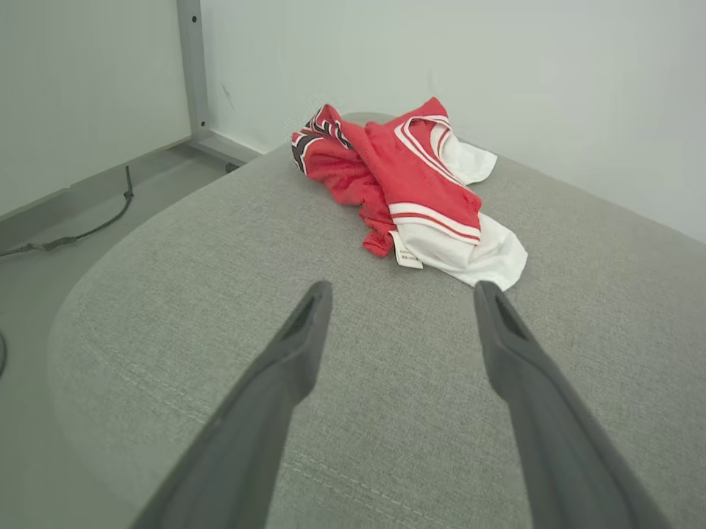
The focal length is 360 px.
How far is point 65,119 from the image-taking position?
24.81 inches

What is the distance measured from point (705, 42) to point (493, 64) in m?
0.296

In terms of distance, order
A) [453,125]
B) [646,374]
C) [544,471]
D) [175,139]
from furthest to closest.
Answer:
[175,139]
[453,125]
[646,374]
[544,471]

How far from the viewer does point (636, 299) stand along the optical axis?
10.78 inches

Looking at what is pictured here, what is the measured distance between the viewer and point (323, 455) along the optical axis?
0.642 ft

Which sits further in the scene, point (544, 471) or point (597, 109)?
point (597, 109)

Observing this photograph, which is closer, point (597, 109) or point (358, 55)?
point (597, 109)

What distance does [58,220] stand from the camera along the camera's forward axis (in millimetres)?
732

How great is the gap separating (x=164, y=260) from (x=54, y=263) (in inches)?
21.22

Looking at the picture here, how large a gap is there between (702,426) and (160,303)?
1.199ft

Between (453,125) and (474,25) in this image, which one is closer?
(474,25)

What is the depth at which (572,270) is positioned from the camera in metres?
0.288

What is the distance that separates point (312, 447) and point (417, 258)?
0.456 feet

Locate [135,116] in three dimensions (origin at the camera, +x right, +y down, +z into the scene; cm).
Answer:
(-42.4, -29.1, 73.4)

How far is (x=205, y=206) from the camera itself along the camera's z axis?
0.311m

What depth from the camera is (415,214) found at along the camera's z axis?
9.94 inches

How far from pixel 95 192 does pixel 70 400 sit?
73.6 centimetres

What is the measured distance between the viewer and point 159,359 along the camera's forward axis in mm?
225

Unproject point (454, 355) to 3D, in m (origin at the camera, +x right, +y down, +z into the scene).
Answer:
(0.065, 0.059, 0.229)

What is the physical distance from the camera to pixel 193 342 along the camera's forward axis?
0.229 metres

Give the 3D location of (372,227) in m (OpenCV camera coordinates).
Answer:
(0.015, -0.029, 0.275)

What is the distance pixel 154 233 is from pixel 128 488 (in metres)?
0.171

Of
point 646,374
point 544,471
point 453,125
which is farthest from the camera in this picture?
point 453,125
